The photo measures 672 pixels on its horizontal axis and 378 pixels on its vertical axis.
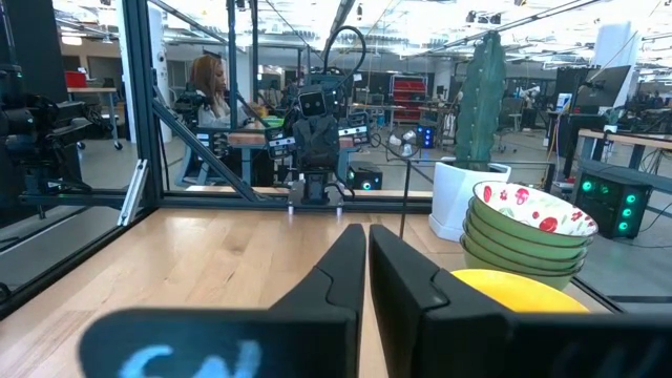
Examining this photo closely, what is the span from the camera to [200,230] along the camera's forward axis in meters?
0.653

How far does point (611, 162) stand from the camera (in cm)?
352.9

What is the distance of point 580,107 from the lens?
3660 mm

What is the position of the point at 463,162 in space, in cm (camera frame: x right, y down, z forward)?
(23.9, -4.9, 63.4)

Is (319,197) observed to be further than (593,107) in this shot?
No

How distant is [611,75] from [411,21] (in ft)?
7.649

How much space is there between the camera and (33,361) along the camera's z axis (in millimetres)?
328

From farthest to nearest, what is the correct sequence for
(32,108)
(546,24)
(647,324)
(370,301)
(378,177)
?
(546,24)
(378,177)
(32,108)
(370,301)
(647,324)

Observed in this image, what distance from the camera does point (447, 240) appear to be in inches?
25.62

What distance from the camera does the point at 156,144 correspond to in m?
0.747

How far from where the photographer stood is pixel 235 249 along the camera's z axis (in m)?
0.581

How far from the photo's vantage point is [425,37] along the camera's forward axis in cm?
453.1

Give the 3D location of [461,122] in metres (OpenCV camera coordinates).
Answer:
(0.237, -0.124, 0.637)

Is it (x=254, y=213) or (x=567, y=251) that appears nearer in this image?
(x=567, y=251)

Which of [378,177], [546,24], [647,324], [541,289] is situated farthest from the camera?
[546,24]

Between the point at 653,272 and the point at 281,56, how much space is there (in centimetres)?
421.2

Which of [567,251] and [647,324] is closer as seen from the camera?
[647,324]

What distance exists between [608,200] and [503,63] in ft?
10.629

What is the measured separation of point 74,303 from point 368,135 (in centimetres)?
49.0

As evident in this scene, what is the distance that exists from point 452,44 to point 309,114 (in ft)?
15.380

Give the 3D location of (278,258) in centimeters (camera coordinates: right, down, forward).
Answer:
(-9.2, 11.5, 55.8)

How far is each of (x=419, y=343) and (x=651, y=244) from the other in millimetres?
3898

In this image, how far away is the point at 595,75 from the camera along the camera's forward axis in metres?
3.578
